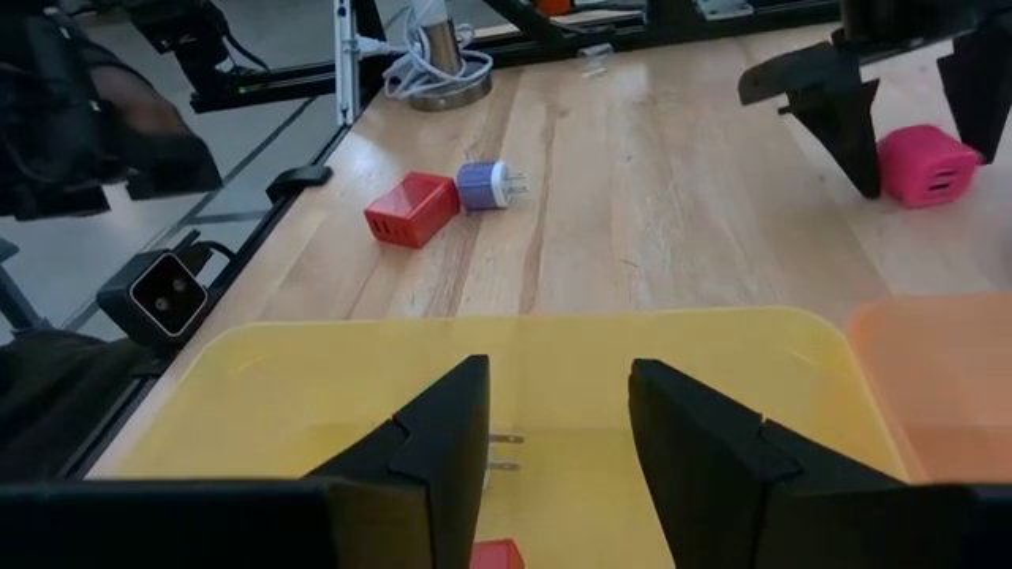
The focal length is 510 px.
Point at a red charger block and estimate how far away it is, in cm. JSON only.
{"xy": [413, 211], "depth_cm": 35.3}
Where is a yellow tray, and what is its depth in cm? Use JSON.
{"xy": [290, 388], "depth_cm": 24.3}
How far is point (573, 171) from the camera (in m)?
0.406
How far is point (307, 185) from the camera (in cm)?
46.7
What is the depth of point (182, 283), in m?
0.329
